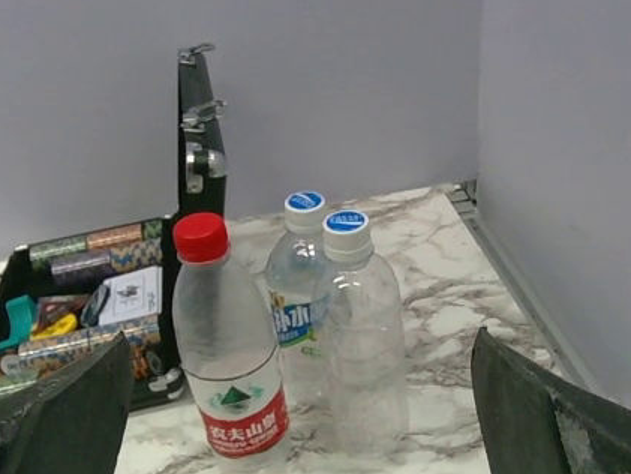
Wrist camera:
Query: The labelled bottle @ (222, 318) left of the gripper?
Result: Yes
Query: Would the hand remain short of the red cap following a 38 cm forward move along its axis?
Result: No
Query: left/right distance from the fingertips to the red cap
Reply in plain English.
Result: Estimate: 6.6 cm to the left.
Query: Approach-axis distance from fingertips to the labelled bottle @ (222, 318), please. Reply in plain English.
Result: Estimated 13.7 cm.
